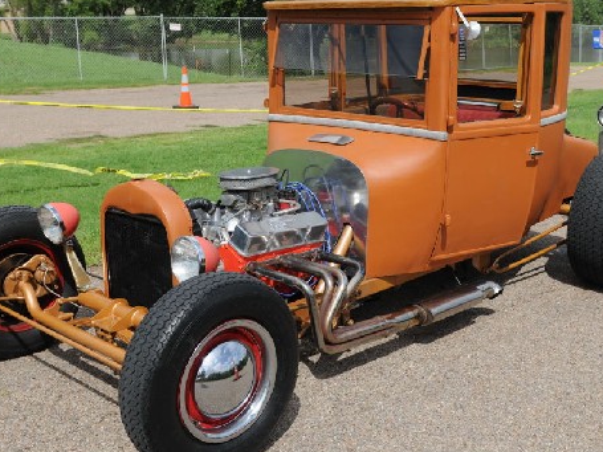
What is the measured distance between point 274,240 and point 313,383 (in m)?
0.76

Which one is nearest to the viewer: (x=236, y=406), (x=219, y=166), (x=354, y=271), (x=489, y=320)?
(x=236, y=406)

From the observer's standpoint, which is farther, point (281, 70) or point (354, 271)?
point (281, 70)

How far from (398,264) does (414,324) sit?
0.36 meters

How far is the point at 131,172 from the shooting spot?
9.19 metres

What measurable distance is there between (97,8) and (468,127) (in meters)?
47.1

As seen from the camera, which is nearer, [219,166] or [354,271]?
[354,271]

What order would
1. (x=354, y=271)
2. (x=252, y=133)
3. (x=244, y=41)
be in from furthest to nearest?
(x=244, y=41)
(x=252, y=133)
(x=354, y=271)

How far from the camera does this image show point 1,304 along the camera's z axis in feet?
14.5

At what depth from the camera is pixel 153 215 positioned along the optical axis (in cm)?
404

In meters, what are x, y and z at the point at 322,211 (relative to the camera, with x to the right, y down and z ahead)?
(0.11, -0.08, 4.48)

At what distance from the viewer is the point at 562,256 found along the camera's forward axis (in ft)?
21.1

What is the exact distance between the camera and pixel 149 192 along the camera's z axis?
4050 mm

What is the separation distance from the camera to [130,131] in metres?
13.0

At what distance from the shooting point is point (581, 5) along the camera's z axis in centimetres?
4871

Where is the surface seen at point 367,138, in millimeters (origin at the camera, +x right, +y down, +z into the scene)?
(375, -495, 4716)

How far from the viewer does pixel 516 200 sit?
495cm

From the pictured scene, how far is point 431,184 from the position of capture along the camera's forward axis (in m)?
4.50

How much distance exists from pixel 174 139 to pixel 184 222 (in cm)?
823

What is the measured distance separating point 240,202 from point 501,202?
1612mm

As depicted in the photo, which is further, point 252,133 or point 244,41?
point 244,41

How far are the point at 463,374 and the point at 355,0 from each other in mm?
2097

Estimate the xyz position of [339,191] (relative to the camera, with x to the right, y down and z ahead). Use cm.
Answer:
(21, -18, 448)
